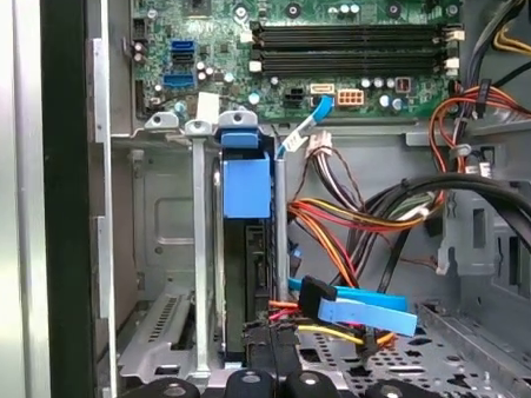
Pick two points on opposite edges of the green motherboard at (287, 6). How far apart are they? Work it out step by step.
Physical size ≈ 24.7 cm
Endpoints: (133, 6), (458, 6)
Size in the image = 458 - 133 = 325 px
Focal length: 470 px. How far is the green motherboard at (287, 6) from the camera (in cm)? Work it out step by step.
Distance = focal length · physical size / size in the image = 470 · 24.7 / 325 = 35.7 cm
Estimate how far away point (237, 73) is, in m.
0.353
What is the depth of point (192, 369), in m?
0.224
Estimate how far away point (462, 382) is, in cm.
24.8
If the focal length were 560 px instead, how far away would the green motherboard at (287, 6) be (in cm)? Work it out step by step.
Distance = focal length · physical size / size in the image = 560 · 24.7 / 325 = 42.6 cm
